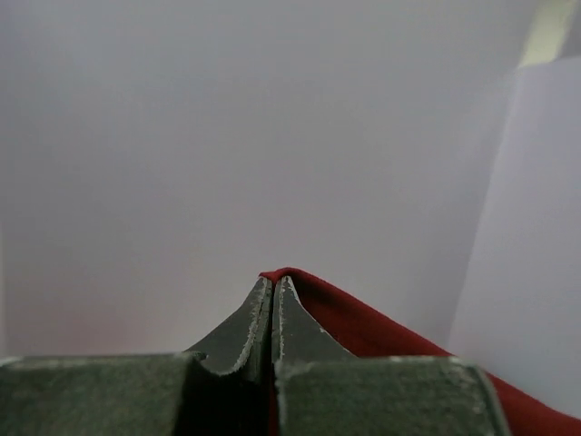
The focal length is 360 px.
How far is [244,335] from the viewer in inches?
3.32

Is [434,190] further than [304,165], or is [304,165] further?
[434,190]

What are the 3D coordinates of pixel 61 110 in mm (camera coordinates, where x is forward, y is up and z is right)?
(621, 196, -417)

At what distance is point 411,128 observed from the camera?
86.1 centimetres

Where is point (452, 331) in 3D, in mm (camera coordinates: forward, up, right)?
(1145, -359, 509)

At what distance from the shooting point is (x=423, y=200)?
93.8cm

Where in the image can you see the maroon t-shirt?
(363,318)

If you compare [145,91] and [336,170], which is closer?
[145,91]

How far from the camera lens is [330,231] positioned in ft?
2.88

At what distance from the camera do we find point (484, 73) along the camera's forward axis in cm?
87.8

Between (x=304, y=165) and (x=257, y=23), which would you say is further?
(x=304, y=165)

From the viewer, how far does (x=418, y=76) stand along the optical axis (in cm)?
82.6

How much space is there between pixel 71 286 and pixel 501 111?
1114mm

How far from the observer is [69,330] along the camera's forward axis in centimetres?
75.1

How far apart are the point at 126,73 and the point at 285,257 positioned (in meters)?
0.51

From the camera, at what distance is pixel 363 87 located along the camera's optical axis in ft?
2.60

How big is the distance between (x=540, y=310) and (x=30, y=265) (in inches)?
46.16

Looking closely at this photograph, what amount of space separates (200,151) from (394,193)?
0.49 meters
